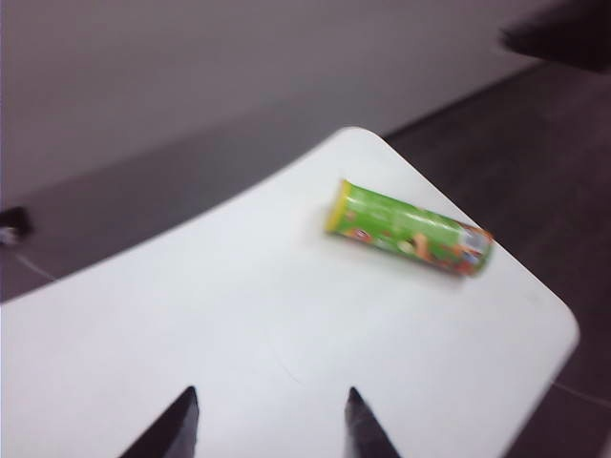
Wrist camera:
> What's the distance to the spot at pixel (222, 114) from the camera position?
approximately 97.0 centimetres
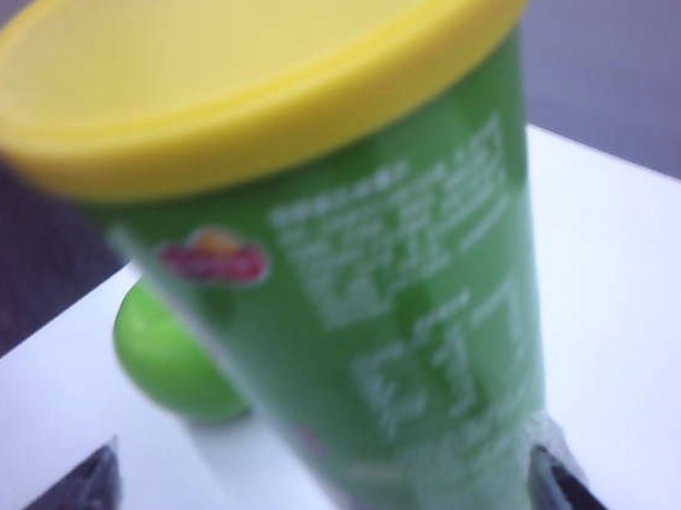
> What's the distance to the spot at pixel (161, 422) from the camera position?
approximately 28.9 centimetres
